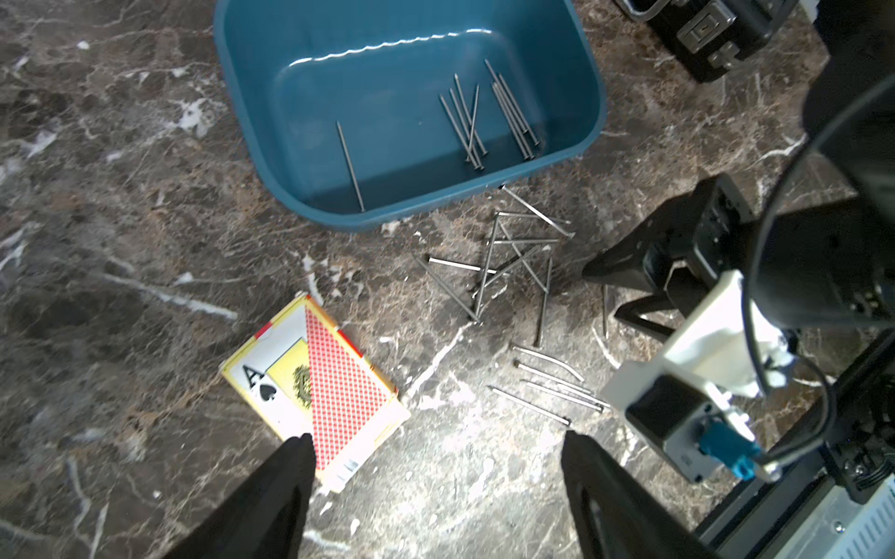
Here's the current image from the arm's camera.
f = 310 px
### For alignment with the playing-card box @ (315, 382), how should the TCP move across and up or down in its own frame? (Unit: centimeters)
left: 8.1 cm, down: 6.5 cm

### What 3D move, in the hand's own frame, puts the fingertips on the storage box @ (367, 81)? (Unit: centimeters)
left: 6.0 cm, up: 10.2 cm, forward: 23.8 cm

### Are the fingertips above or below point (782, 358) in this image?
below

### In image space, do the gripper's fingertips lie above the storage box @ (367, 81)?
nope

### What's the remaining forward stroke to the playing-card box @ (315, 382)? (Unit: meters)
~0.090 m

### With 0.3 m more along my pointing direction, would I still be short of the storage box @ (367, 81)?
nope

